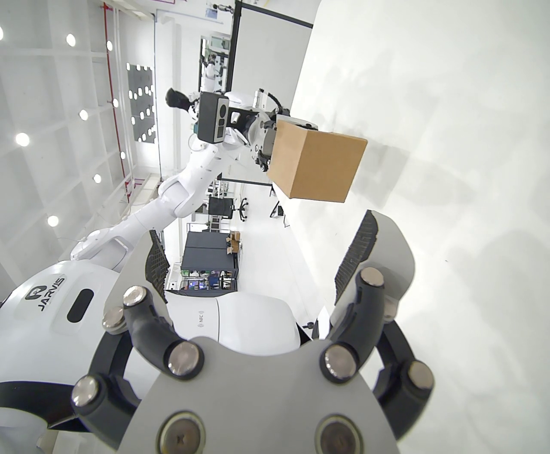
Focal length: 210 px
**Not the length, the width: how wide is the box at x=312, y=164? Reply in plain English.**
To grasp the box at x=312, y=164, the gripper must open about 79 millimeters.

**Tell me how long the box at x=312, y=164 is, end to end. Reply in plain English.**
In the real world, the longest dimension of the box at x=312, y=164 is about 117 millimeters.

